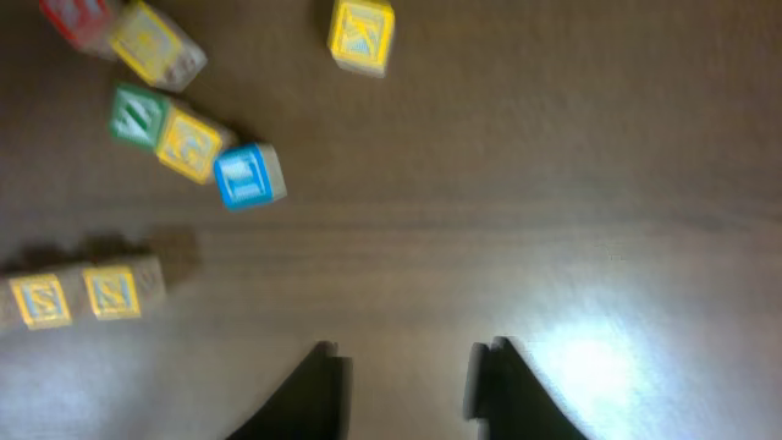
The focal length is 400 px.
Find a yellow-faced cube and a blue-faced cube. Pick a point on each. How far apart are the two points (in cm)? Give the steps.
Yellow-faced cube: at (362, 18), depth: about 21.3 cm
Blue-faced cube: at (248, 172), depth: about 23.1 cm
Offset across the image: about 10.5 cm
Depth offset = 23.1 - 21.3 = 1.8 cm
Total distance = sqrt(offset across the image^2 + depth offset^2) = sqrt(10.5^2 + 1.8^2) = 10.7 cm
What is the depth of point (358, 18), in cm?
21.3
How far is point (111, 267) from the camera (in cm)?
24.9
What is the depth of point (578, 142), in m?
0.255
